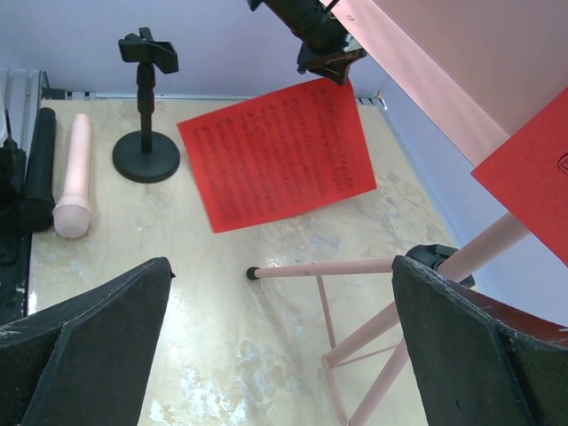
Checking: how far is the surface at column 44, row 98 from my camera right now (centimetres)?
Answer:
Around 69.9 cm.
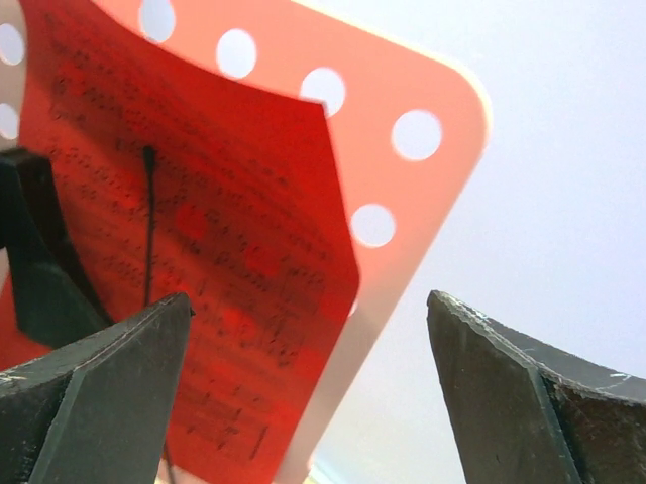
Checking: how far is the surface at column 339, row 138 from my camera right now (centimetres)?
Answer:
Around 19.5 cm.
